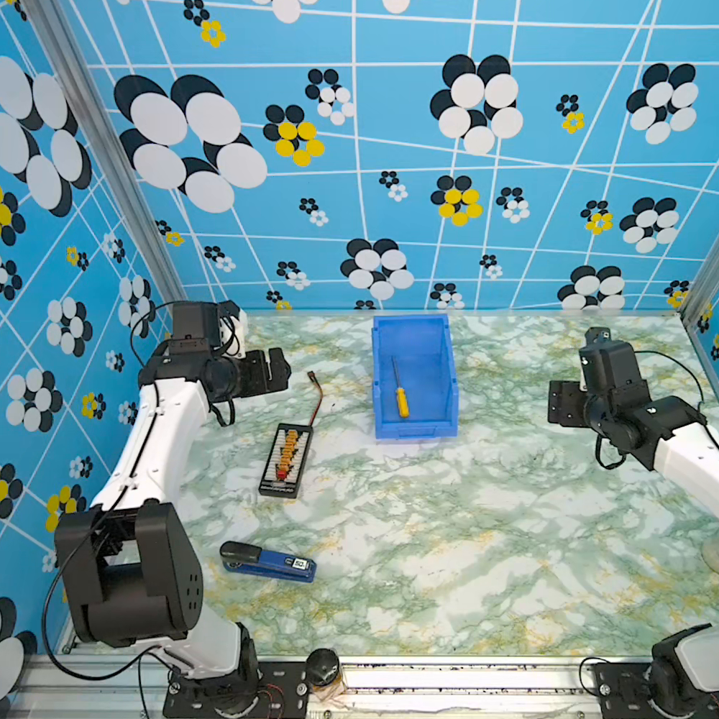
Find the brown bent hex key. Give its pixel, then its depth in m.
(310, 373), 1.115 m
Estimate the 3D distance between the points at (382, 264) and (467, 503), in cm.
54.8
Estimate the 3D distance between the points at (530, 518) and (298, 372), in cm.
54.9
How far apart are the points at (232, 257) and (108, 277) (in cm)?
24.7
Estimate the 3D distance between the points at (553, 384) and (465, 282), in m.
0.483
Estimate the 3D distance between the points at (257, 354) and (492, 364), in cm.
54.3
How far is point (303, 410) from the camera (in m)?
1.062
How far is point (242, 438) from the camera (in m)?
1.019
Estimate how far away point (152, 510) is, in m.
0.448
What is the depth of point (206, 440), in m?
1.020
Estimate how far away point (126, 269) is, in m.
1.050
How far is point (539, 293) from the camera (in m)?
1.236
